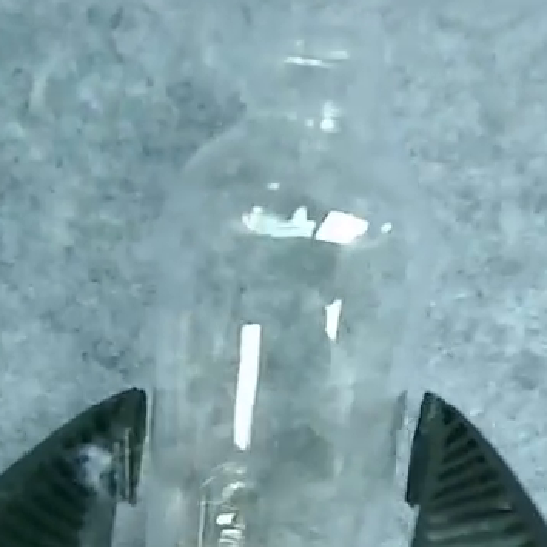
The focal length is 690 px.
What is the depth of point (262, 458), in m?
0.140
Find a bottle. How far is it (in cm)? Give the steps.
Location: (288, 231)
Endpoints: (154, 333), (408, 346)
Apparent size = √((408 − 154)² + (346 − 333)²) = 254 px
Actual size ≈ 4.9 cm
Distance from the camera = focal length × actual size ÷ apparent size = 690 × 4.9 ÷ 254 = 13.3 cm
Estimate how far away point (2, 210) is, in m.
0.126
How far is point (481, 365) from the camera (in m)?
0.136
